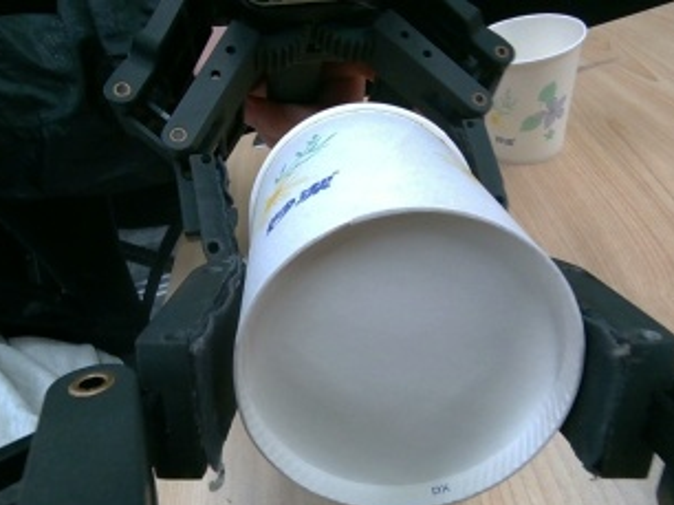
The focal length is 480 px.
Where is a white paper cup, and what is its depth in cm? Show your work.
Position in the image: (408, 340)
Edges: (249, 430), (506, 215)
Size in pixels = √((506 − 249)² + (430 − 215)²) = 335 px
True size ≈ 5.0 cm
Distance = focal length × true size ÷ size in pixels = 480 × 5.0 ÷ 335 = 7.2 cm
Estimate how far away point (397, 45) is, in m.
0.161
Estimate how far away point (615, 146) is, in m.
0.331
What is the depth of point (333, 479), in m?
0.078
